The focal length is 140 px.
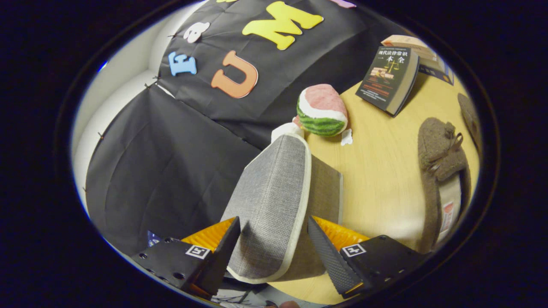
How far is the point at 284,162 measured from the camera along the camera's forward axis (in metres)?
0.174

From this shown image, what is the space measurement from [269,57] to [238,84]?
0.268 m

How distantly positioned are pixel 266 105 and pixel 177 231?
1242 millimetres

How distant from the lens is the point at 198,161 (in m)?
0.894

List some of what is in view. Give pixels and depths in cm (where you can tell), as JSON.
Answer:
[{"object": "grey fabric lid", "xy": [274, 201], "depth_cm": 13.7}, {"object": "brown fuzzy shoe", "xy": [441, 171]}, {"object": "wooden table", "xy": [381, 179], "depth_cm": 19.1}, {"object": "toy watermelon slice", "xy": [322, 110], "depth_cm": 32.7}, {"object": "dark book", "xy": [389, 77]}, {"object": "storage box", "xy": [327, 188], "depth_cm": 21.9}]

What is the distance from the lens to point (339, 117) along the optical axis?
30.1 centimetres

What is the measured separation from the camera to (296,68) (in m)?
0.539

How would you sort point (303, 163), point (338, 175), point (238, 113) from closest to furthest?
point (303, 163) → point (338, 175) → point (238, 113)

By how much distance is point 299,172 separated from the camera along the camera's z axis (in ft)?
0.564

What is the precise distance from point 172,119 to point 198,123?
258 mm

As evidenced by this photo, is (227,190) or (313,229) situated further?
(227,190)

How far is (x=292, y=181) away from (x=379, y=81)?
382 millimetres

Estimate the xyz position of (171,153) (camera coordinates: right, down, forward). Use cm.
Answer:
(-80.9, -1.9, 81.1)

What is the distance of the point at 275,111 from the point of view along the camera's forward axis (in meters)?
0.781

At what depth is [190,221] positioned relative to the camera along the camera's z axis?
2.522 feet

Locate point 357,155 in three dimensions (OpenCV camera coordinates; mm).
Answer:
(184, 0, 281)

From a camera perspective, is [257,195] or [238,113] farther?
[238,113]

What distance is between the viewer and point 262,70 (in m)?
0.599
